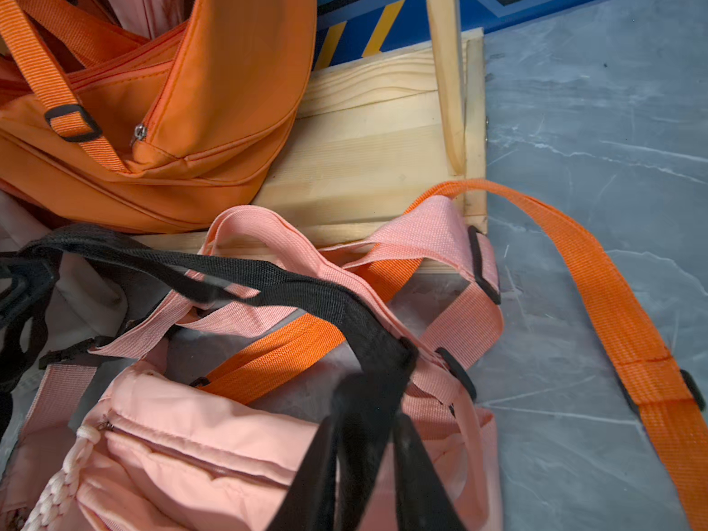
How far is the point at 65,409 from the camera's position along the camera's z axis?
0.276 meters

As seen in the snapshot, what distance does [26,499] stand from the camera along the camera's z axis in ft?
0.752

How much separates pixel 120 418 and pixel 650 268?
0.376 m

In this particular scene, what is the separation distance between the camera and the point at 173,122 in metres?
0.236

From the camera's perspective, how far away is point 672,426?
6.16 inches

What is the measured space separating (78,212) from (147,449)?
0.177 m

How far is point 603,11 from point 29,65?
51.9 cm

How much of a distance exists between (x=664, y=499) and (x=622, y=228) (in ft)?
0.513

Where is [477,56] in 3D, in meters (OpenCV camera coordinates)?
(0.121, -0.189, 0.286)

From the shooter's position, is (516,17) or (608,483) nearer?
(608,483)

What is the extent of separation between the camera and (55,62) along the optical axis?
19.6 centimetres

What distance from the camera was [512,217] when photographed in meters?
0.252

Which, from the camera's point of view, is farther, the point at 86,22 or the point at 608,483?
the point at 86,22

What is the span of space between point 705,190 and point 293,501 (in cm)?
31.6

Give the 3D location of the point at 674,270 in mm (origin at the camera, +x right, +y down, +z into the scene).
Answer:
(214, 3, 194)

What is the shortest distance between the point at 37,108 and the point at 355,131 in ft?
0.902

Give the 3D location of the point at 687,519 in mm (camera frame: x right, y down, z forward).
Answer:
(167, 118, 147)

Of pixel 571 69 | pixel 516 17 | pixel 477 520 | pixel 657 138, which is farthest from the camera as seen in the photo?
pixel 516 17

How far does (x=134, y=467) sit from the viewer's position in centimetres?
19.8

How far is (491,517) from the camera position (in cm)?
16.8

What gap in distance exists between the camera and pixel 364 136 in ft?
1.189

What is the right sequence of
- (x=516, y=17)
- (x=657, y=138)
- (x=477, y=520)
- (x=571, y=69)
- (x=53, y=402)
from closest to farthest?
(x=477, y=520) < (x=657, y=138) < (x=53, y=402) < (x=571, y=69) < (x=516, y=17)

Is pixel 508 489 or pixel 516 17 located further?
pixel 516 17
